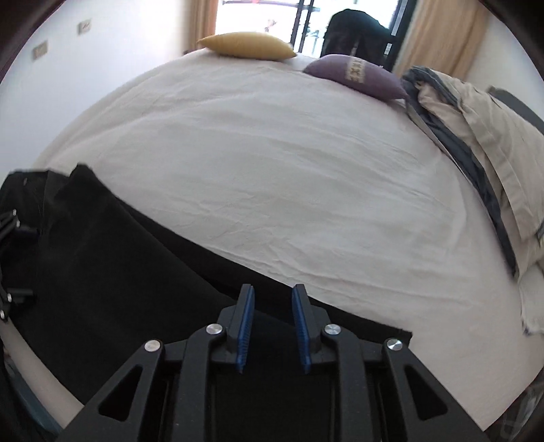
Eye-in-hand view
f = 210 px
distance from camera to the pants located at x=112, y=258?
150 millimetres
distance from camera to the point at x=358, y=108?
501 millimetres
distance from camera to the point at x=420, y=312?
209 millimetres
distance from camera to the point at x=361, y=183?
309 millimetres
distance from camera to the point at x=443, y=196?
361 millimetres
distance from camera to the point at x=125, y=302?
136 millimetres
